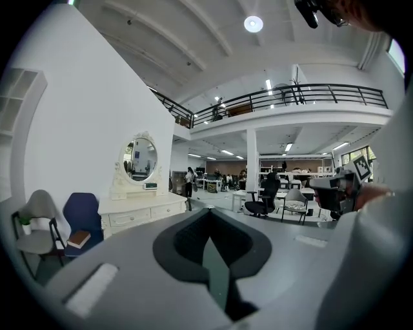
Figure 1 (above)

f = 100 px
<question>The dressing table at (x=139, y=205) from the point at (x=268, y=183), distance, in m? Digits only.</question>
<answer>2.32</answer>
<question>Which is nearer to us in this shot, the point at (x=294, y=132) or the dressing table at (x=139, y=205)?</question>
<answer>dressing table at (x=139, y=205)</answer>
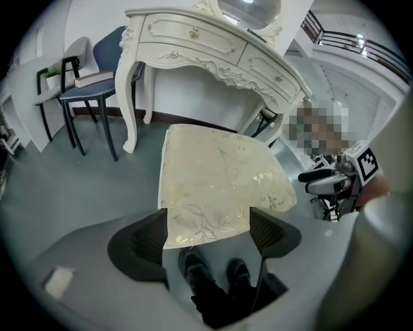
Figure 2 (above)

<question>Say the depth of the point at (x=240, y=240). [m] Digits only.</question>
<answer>0.47</answer>
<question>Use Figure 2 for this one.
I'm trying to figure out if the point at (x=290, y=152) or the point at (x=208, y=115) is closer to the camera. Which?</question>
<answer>point at (x=208, y=115)</answer>
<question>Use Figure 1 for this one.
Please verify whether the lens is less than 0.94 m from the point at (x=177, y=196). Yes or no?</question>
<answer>No</answer>
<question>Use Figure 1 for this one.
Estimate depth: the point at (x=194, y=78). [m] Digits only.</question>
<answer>3.79</answer>
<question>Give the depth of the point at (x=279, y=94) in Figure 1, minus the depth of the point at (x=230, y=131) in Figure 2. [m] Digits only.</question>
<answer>1.04</answer>
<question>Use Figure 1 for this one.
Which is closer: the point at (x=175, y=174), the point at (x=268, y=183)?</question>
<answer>point at (x=268, y=183)</answer>
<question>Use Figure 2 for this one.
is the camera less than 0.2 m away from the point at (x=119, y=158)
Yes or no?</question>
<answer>No</answer>
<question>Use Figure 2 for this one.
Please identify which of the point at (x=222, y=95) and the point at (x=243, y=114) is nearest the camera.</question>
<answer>point at (x=222, y=95)</answer>
